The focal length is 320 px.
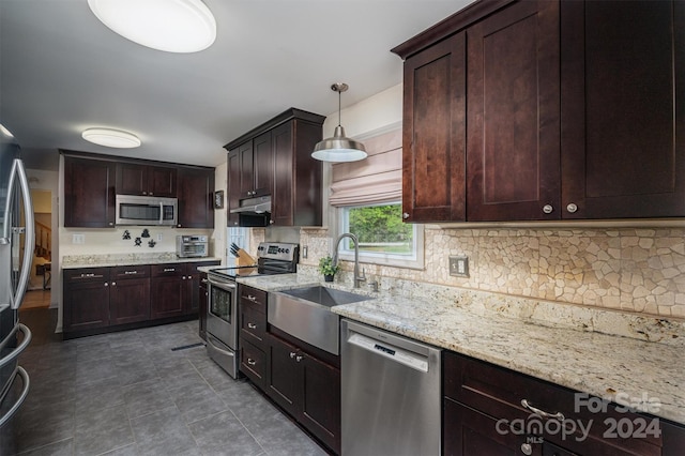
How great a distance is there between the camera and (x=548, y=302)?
1.50 meters

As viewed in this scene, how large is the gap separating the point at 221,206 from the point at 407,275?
12.9ft

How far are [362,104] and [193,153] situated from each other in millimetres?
2865

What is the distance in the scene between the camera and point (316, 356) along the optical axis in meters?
1.96

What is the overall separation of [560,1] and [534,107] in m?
0.39

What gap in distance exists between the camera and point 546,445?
3.29ft

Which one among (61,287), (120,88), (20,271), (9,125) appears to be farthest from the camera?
(61,287)

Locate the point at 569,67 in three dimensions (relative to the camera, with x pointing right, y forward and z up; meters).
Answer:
(0.85, 1.20, 0.60)

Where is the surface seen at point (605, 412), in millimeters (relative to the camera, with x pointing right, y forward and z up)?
(726, 892, -510)

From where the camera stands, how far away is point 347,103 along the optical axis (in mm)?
2676

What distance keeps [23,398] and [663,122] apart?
10.1 ft

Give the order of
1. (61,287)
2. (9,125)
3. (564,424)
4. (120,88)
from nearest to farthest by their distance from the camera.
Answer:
(564,424)
(120,88)
(9,125)
(61,287)

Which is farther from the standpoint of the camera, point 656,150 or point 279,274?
point 279,274

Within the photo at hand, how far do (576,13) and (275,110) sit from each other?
223cm

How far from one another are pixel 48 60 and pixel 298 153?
1.70 meters

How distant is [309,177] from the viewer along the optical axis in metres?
2.91

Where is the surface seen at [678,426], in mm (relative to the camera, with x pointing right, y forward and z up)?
(825, 793, -488)

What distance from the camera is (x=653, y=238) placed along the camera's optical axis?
4.14 ft

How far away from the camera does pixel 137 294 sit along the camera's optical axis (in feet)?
14.5

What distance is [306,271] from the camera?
3135mm

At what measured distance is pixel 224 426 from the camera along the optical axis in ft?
7.25

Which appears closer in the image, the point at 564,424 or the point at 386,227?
the point at 564,424
